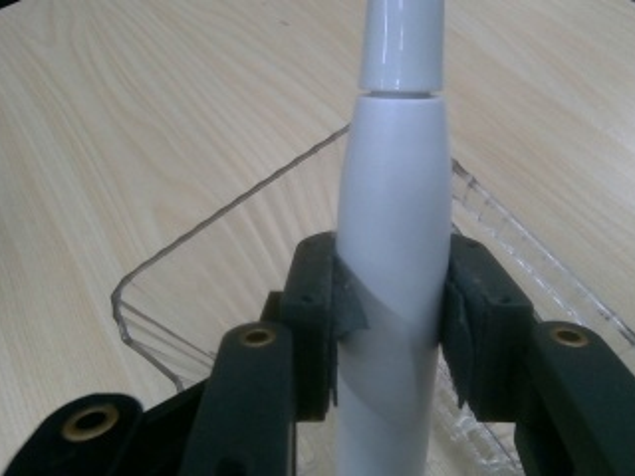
(1) From where this photo was taken, how far away is the spot at (x=437, y=125) (cm)? Answer in JSON.
Solution: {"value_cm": 7}
(2) Estimate the true distance between the spot at (x=133, y=298) and the box seen at (x=227, y=260). In cm, please. Answer in JSON.
Solution: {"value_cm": 5}
(3) What's the depth of the box seen at (x=227, y=260) in this frame (cm)? Answer in JSON.
Solution: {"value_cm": 23}
